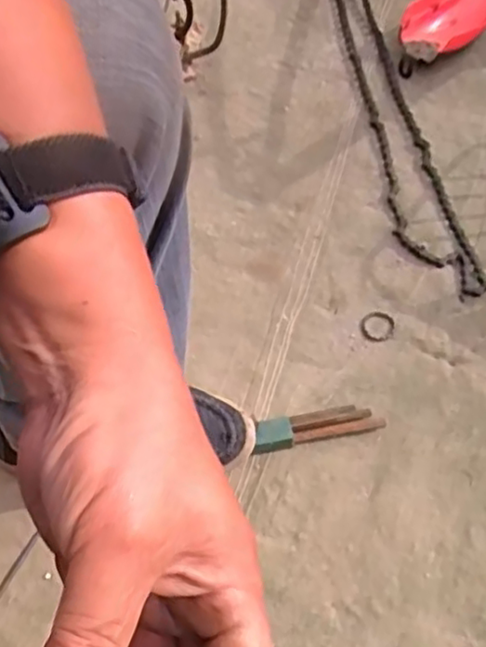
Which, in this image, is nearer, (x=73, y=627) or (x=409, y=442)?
(x=73, y=627)

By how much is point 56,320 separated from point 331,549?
1.567 ft

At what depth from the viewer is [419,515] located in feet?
2.166

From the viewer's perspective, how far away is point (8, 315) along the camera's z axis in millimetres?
246

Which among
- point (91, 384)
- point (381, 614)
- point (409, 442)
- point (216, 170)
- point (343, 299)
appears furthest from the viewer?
point (216, 170)

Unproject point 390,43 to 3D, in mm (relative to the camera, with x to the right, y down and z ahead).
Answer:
(184, -338, 936)

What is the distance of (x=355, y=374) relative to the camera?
74.2cm

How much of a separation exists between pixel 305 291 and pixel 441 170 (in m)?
0.220

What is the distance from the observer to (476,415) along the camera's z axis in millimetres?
706

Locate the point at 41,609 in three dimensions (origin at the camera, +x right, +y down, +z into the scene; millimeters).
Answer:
(-199, 282, 626)

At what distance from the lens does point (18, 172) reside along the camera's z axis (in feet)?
0.785

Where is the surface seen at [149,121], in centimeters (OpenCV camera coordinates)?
(-4.5, -9.3, 34.9)

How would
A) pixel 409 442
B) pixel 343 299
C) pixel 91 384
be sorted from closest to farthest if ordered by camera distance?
pixel 91 384, pixel 409 442, pixel 343 299

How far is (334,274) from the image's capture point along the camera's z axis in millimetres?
805

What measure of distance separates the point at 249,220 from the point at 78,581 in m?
0.676

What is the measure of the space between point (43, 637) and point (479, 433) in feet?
1.596

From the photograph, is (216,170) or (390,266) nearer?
(390,266)

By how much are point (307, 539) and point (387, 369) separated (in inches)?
8.22

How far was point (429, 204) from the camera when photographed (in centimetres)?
83.0

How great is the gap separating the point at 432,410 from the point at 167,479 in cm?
55.4

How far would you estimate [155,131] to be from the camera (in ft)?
1.151

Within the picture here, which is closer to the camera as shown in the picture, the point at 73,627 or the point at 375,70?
the point at 73,627

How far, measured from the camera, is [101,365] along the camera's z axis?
229mm
